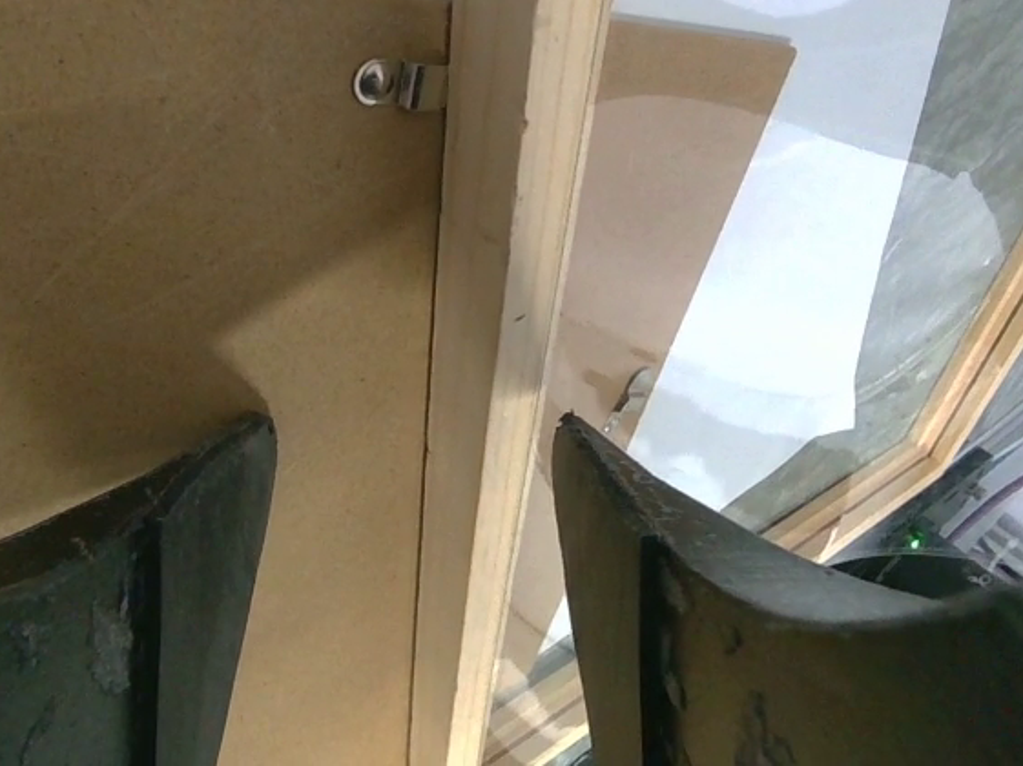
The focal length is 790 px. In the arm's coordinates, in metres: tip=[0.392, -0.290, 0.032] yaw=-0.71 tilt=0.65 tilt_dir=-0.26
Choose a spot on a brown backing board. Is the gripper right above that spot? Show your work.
Brown backing board: at (53, 227)
Going straight down, the gripper lands at: (362, 375)
Error right in the picture ≈ -0.048 m
Error up in the picture ≈ 0.048 m
Picture right, in the arm's axes = (cos(yaw), sin(yaw)) = (cos(-0.71), sin(-0.71)) = (0.758, -0.652)
Picture up, in the arm's axes = (-sin(yaw), cos(yaw)) = (0.652, 0.758)
Move = error right × picture right + error up × picture up = -0.048 × (0.758, -0.652) + 0.048 × (0.652, 0.758) = (-0.005, 0.068) m
Target = tip + move = (0.392, -0.290) + (-0.005, 0.068) = (0.387, -0.222) m
Distance to move = √((-0.005)² + 0.068²) = 0.068 m
Lined up (within 0.02 m)? 0.068 ≥ 0.02, so no
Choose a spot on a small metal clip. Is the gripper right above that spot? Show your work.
Small metal clip: at (392, 82)
Going straight down, the gripper lands at: (362, 375)
Error right in the picture ≈ 0.008 m
Error up in the picture ≈ 0.060 m
Picture right, in the arm's axes = (cos(yaw), sin(yaw)) = (cos(-0.71), sin(-0.71)) = (0.758, -0.652)
Picture up, in the arm's axes = (-sin(yaw), cos(yaw)) = (0.652, 0.758)
Move = error right × picture right + error up × picture up = 0.008 × (0.758, -0.652) + 0.060 × (0.652, 0.758) = (0.045, 0.040) m
Target = tip + move = (0.392, -0.290) + (0.045, 0.040) = (0.437, -0.250) m
Distance to move = √(0.045² + 0.040²) = 0.060 m
Lined up (within 0.02 m)? 0.060 ≥ 0.02, so no
